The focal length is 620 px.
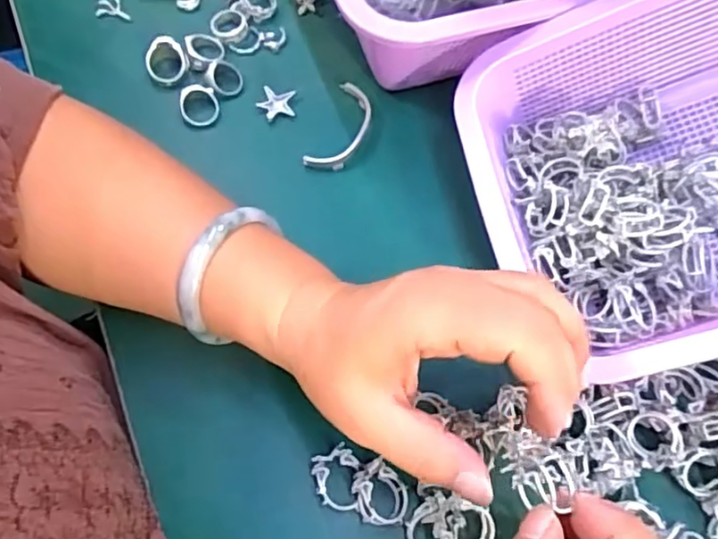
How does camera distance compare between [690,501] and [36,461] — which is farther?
[690,501]

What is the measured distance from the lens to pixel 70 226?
0.282 metres

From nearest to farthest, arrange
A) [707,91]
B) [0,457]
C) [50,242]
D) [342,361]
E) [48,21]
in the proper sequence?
[0,457] < [342,361] < [50,242] < [707,91] < [48,21]

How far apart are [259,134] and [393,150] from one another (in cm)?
8.3

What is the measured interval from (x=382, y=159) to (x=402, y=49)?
75 millimetres

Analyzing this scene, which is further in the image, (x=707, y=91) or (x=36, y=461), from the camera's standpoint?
(x=707, y=91)

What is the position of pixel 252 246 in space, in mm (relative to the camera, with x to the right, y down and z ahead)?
(-48, -9, 280)

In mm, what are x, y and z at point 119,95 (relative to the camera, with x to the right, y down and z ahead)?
(-147, -105, 388)

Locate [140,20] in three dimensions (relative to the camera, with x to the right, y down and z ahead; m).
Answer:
(-0.141, -0.159, 0.413)

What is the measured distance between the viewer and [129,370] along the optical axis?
322 millimetres

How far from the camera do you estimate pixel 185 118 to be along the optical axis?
382mm

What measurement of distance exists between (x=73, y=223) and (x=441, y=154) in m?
0.217

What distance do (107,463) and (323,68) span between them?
280 millimetres

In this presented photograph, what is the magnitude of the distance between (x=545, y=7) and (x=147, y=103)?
236mm

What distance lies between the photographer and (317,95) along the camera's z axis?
40.3cm

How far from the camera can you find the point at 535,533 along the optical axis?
20.2 centimetres

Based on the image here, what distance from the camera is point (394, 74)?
37.3cm

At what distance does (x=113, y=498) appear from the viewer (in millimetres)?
235

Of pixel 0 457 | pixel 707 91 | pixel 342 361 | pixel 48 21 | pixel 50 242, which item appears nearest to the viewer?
pixel 0 457

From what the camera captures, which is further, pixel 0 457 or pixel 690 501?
pixel 690 501

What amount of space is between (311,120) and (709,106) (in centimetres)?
23.4

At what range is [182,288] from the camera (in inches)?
10.72

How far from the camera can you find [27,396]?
0.724 ft
